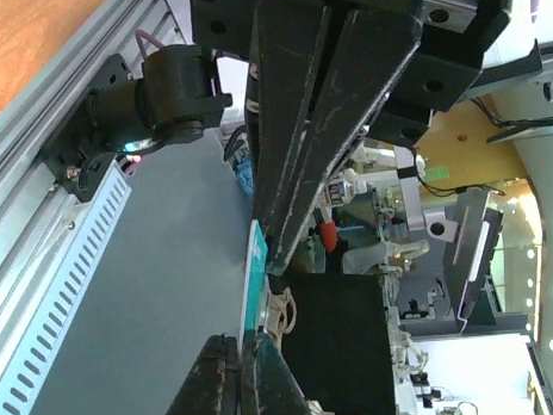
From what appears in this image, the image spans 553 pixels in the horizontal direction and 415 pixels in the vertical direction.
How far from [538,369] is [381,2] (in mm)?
4129

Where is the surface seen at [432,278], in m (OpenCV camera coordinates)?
(1.225, 0.560, 3.830)

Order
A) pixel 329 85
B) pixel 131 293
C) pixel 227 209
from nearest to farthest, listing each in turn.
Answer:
pixel 329 85, pixel 131 293, pixel 227 209

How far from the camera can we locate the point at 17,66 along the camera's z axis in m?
0.392

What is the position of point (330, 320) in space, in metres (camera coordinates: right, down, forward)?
(0.171, 0.362, 1.533)

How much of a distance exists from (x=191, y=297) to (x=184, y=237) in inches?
3.21

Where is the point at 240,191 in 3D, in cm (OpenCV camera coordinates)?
(-7.1, -3.1, 89.2)

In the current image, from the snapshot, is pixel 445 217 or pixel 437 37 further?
pixel 445 217

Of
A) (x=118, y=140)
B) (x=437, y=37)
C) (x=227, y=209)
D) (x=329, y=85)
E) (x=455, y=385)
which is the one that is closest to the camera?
(x=329, y=85)

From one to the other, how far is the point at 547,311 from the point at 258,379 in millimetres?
4588

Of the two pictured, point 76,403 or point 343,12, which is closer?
point 343,12

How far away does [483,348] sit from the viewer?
3.679m

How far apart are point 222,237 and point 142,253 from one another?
0.810 ft

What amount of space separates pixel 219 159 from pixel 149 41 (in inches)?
9.93

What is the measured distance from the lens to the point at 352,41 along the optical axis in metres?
0.136

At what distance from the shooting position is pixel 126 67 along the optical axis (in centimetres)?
55.4

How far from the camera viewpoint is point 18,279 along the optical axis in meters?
0.356

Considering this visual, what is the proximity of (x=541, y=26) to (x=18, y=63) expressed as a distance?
709mm

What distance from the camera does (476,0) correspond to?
148 mm

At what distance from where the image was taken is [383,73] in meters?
0.135

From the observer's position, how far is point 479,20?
152 mm

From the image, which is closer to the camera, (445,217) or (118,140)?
(118,140)

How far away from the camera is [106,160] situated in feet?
1.571
